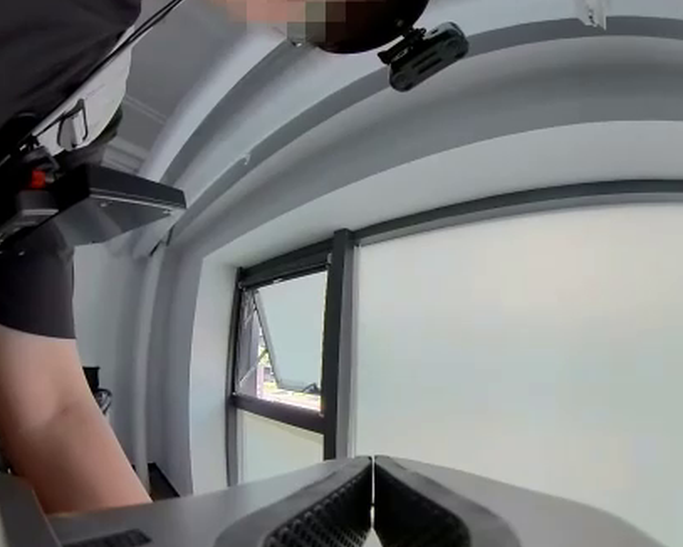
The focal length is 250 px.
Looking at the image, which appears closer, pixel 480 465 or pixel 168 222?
pixel 480 465

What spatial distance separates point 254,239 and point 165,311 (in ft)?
4.03

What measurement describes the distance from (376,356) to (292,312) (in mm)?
683

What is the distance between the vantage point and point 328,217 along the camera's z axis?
42.65 inches

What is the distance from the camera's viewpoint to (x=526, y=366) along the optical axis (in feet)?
2.12

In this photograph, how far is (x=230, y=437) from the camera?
4.460 ft

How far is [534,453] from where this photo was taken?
53.1cm

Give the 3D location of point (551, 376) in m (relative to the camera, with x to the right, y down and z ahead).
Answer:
(0.653, 0.296, 0.588)

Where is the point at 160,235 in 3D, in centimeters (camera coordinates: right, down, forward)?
(-122.4, -29.6, 159.4)

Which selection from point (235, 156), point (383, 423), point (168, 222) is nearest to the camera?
point (383, 423)

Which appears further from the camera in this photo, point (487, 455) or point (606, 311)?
point (487, 455)

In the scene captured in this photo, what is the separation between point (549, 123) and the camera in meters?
0.51

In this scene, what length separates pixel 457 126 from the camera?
26.46 inches

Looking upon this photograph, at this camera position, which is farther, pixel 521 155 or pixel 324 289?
pixel 324 289

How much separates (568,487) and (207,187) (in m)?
1.86

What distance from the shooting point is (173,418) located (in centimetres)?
143.2

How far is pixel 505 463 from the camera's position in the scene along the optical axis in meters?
0.57

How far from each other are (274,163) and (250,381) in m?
1.31

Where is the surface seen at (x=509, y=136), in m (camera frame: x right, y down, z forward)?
(0.424, -0.382, 0.570)

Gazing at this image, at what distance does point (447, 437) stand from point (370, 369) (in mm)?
409

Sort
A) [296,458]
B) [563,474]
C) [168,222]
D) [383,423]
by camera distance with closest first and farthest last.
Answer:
[563,474], [383,423], [296,458], [168,222]

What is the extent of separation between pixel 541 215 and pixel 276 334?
1565mm

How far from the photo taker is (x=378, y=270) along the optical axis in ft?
3.65
